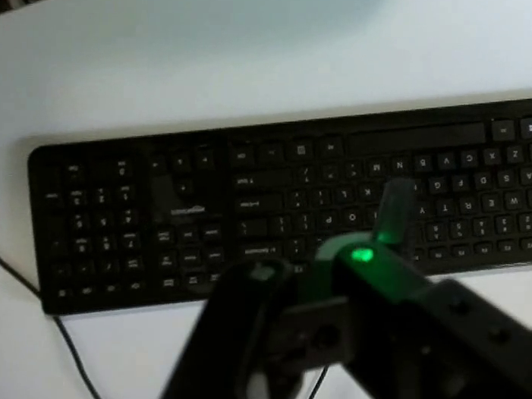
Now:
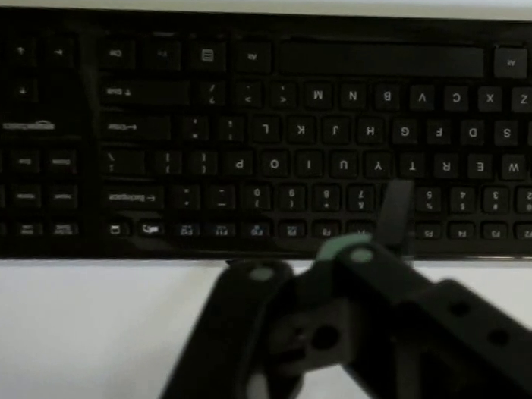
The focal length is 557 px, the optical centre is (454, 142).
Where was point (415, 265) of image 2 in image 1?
[454, 276]
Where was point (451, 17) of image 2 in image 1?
[459, 103]
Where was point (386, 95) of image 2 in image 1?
[422, 162]
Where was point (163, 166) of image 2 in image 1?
[279, 227]
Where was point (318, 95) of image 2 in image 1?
[377, 167]
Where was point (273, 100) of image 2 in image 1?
[347, 174]
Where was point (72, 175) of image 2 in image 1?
[219, 240]
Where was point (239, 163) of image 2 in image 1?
[328, 219]
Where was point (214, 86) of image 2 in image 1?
[307, 169]
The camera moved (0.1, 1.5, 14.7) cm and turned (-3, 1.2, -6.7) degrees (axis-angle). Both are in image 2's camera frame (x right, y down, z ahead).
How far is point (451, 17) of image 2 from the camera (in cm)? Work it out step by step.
Match in image 1: (459, 103)
Lens distortion: small
Without the rotation = (459, 103) rotated by (3, -1.2, 6.7) degrees = (454, 74)
Parallax in y = 74 - 17 = 57 px
Pixels from centre = 74 - 142 = -68 px
Depth = (focal length * move down - pixels from centre * move ahead) / parallax = (557 * 1.5 - (-68) * 14.7) / 57 = (835.5 - (-999.6)) / 57 = 1835.1 / 57 = 32.2 cm
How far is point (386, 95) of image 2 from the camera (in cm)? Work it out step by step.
Match in image 1: (422, 162)
Lens distortion: small
Without the rotation = (422, 162) rotated by (3, -1.2, 6.7) degrees = (410, 128)
Parallax in y = 128 - 95 = 33 px
Pixels from centre = 128 - 142 = -14 px
Depth = (focal length * move down - pixels from centre * move ahead) / parallax = (557 * 1.5 - (-14) * 14.7) / 33 = (835.5 - (-205.8)) / 33 = 1041.3 / 33 = 31.6 cm
